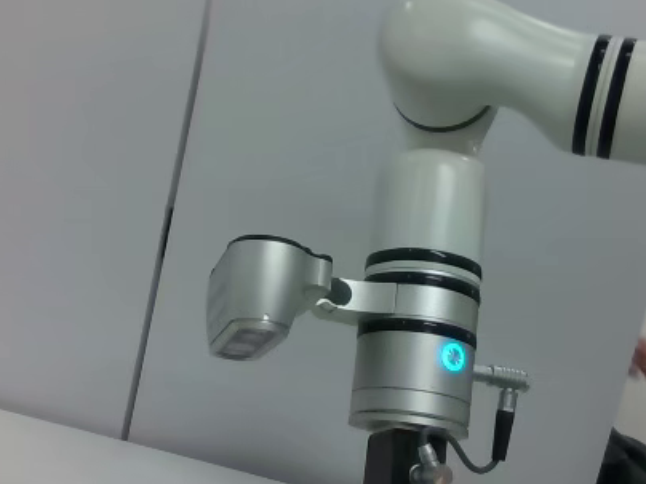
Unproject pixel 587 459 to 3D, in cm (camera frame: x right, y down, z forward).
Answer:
(20.8, 17.2, 78.0)

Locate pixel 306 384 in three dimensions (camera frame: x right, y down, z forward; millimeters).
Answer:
(-14, 116, 788)

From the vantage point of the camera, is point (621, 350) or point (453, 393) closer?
point (453, 393)

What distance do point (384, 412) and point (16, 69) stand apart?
478 mm

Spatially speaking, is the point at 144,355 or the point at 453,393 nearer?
the point at 453,393

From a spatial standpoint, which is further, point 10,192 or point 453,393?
point 10,192

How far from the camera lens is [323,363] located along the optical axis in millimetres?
785

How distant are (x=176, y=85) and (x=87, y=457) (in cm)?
30.0

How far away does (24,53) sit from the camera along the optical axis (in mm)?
769

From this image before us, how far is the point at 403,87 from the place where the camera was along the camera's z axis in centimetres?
47.9

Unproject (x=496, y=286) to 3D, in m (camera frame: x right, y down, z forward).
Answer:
(0.135, 0.035, 0.768)

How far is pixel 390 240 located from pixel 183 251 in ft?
1.108

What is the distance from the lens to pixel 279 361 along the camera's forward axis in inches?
31.00

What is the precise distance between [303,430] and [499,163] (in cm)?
26.4

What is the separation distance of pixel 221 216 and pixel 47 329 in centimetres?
17.7

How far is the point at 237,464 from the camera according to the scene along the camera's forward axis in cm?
79.9

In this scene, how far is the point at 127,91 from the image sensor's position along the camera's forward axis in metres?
0.767

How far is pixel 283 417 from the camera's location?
0.793m

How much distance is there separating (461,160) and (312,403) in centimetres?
35.3

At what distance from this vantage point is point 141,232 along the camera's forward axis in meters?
0.783

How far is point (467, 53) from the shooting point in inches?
18.14
